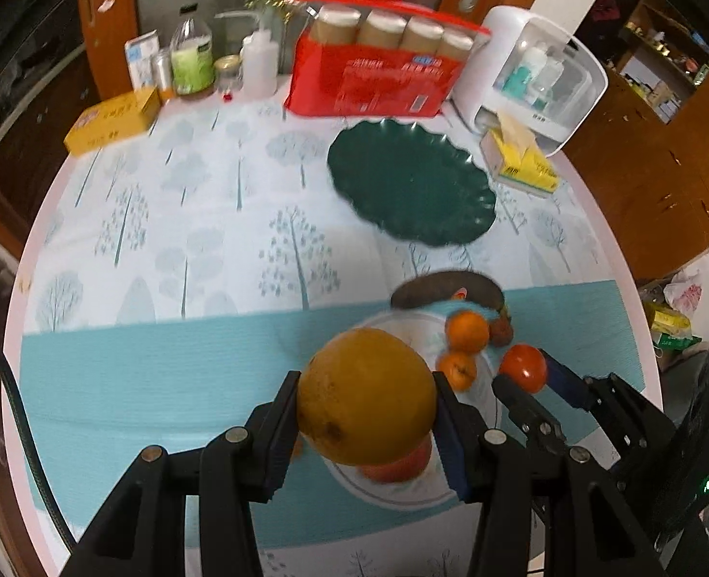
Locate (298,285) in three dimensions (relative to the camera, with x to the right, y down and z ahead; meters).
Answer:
(-0.057, -0.003, 0.301)

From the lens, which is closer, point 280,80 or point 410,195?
point 410,195

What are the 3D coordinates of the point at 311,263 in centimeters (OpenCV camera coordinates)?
(-4.6, -2.7, 31.5)

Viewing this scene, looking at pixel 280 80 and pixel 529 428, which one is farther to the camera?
pixel 280 80

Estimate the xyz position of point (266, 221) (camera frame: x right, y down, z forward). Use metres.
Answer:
(-0.101, -0.078, 0.327)

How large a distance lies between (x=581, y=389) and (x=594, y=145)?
204.1cm

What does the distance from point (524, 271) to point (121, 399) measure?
1.699 feet

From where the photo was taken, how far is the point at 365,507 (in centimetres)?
22.0

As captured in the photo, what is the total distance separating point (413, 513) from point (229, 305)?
0.900ft

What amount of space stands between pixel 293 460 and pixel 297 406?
17.7 cm

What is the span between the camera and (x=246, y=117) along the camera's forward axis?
0.41 metres

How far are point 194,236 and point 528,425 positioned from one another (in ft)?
1.16

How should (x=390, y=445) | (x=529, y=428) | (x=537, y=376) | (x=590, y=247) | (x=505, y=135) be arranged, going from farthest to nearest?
(x=590, y=247) > (x=505, y=135) > (x=537, y=376) > (x=529, y=428) > (x=390, y=445)

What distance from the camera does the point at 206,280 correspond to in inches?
11.18

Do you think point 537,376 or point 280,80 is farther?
point 280,80

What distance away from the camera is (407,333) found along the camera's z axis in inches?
11.88

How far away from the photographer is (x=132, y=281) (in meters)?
0.27

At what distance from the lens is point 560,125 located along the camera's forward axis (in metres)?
0.43

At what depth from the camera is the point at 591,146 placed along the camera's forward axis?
1.30 metres

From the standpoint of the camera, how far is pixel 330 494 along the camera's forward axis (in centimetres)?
22.1

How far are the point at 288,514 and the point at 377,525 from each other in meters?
0.08

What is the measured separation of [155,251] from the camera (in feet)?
0.94

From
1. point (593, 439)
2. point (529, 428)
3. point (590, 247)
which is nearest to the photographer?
point (529, 428)
